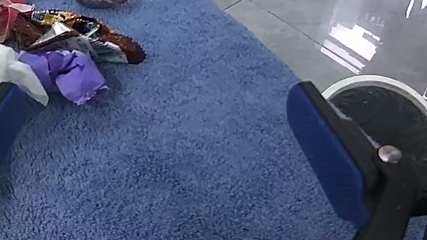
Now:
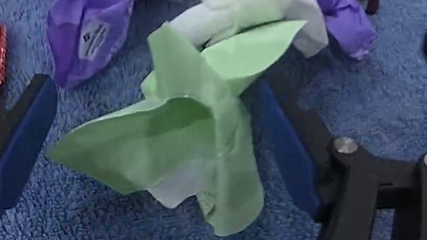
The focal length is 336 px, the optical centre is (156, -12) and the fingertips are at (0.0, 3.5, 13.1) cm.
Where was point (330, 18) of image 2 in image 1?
[61, 76]
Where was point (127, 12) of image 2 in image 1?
out of view
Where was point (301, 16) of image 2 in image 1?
[13, 79]
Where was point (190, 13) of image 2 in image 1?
out of view
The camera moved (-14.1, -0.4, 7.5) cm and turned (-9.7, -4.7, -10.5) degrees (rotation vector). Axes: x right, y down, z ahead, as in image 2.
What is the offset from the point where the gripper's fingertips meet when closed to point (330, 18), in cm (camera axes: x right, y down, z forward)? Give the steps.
Match in image 1: (61, 76)
Lens distortion: too large to triangulate
Depth ≈ 15.3 cm
Right of the camera ≈ 8.8 cm
Down from the camera ≈ 1.5 cm
Offset = (right, down, depth) − fingertips = (8.8, 1.5, 15.3) − (0.0, 3.5, 13.1) = (8.8, -2.0, 2.2) cm
Between the fingers? no
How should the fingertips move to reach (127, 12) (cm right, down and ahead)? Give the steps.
Match in image 1: out of view, so can't triangulate
Depth ≈ 15.4 cm
Right of the camera = (x − centre x) × depth / focal length = (127 − 156) × 15.4 / 336 = -1.3 cm
Down from the camera = (y − centre y) × depth / focal length = (12 − (-12)) × 15.4 / 336 = 1.1 cm
Offset = (right, down, depth) − fingertips = (-1.3, 1.1, 15.4) − (0.0, 3.5, 13.1) = (-1.3, -2.4, 2.3) cm
Between the fingers? no
